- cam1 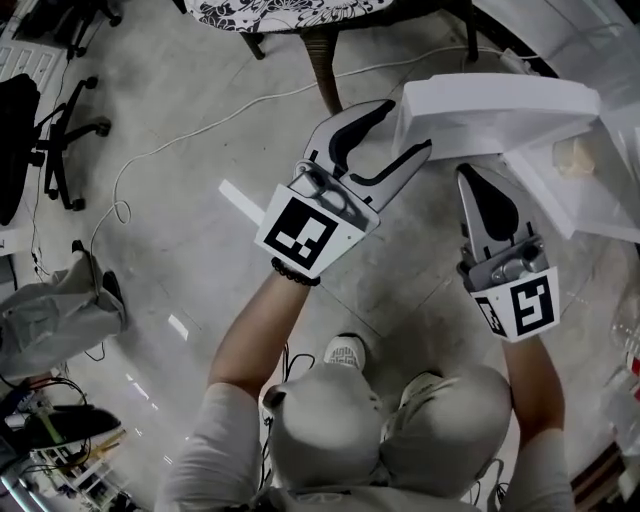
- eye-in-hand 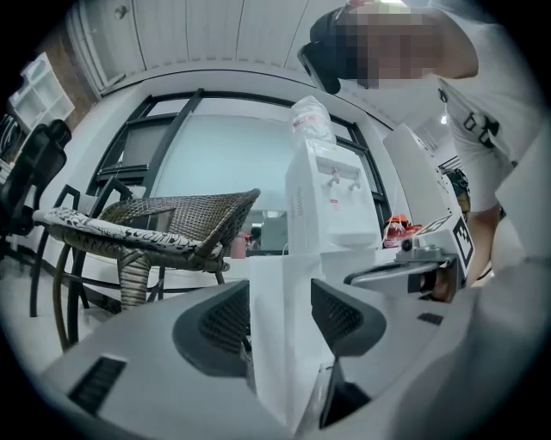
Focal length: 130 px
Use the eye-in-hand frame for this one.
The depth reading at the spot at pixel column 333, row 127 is 1.8 m.
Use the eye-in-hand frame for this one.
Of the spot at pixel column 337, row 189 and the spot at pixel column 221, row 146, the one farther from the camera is the spot at pixel column 221, row 146.
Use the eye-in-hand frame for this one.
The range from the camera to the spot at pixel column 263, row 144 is 1.2 m.
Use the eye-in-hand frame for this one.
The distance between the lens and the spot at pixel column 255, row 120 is 1.3 m.
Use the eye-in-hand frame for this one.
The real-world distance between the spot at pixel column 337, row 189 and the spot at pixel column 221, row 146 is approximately 1.2 m.
